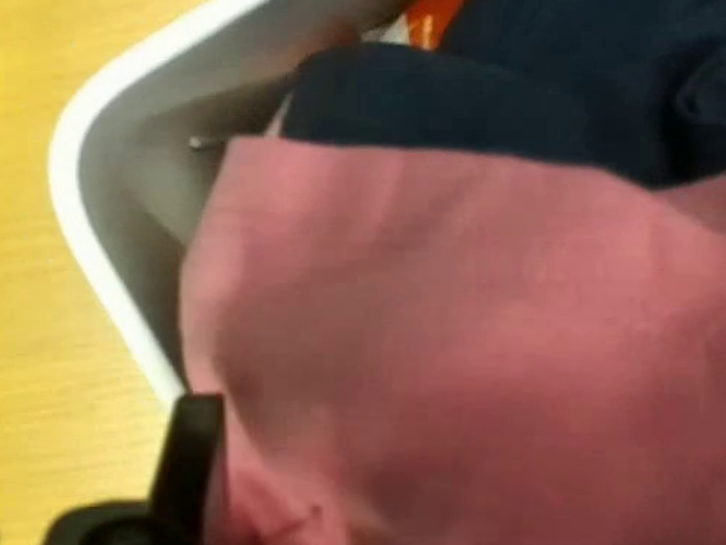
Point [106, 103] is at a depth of 23 centimetres.
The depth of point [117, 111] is 24 centimetres.
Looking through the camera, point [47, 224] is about 40 centimetres away.
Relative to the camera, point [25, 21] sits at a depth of 39 centimetres.
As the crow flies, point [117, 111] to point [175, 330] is 5 centimetres.
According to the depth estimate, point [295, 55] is 28 centimetres from the camera.
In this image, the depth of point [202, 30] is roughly 23 centimetres.
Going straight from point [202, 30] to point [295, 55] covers 6 centimetres.
